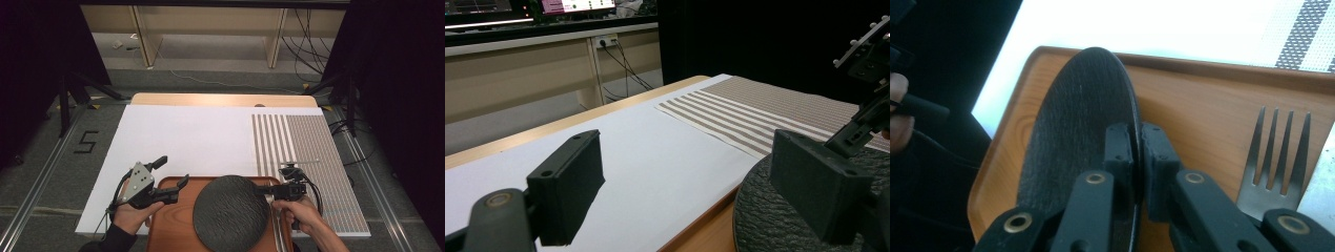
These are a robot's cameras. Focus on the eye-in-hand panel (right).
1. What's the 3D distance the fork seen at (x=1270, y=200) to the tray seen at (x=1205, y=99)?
~6.7 centimetres
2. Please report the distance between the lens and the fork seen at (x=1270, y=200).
Looks like 10.9 centimetres.
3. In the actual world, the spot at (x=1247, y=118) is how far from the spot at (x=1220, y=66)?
My estimate is 3.5 centimetres.
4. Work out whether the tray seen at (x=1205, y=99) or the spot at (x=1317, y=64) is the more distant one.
The tray seen at (x=1205, y=99) is the farther one.
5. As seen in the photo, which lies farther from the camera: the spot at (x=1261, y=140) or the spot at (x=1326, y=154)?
I'd go with the spot at (x=1261, y=140).
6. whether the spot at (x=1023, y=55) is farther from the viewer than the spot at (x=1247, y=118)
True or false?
True
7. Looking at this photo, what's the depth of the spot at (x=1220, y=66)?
13.8 centimetres from the camera.
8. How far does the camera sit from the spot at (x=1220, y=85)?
That's 14.2 centimetres.
